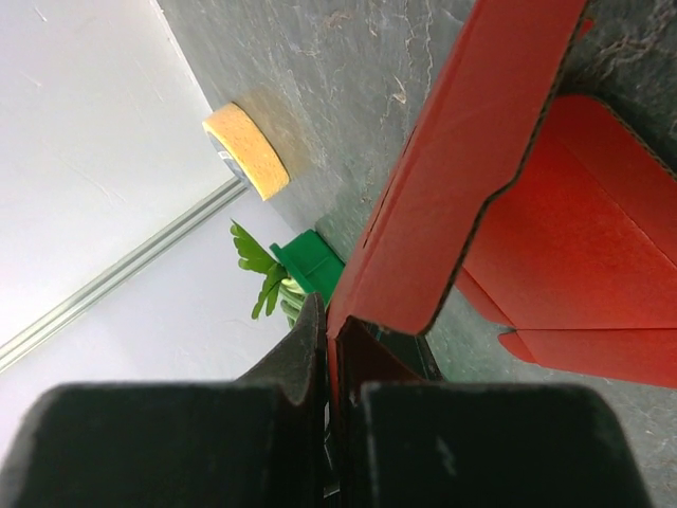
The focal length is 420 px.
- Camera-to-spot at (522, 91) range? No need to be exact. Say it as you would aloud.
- Seventy-one millimetres.
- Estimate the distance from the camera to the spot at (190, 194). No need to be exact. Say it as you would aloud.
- Seven hundred eighty-two millimetres.
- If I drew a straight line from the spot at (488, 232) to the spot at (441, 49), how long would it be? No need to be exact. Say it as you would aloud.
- Seventy-five millimetres.
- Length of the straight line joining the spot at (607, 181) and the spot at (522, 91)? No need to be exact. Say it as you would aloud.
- Fifty-two millimetres.
